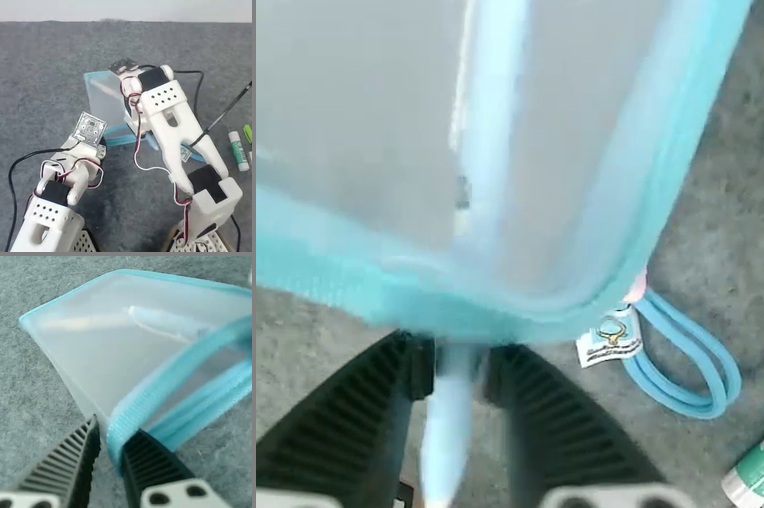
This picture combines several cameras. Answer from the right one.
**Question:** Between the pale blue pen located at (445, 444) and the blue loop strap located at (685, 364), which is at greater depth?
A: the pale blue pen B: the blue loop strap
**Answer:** B

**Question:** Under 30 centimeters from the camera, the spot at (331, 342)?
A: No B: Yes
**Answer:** B

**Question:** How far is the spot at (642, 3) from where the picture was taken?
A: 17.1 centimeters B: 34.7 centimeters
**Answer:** A

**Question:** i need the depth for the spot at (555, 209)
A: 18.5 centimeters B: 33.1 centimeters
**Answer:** A

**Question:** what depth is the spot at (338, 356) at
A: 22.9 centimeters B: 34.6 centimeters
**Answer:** A

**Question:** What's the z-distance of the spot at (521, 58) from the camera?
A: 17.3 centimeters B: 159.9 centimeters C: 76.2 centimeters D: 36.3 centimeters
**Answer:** A

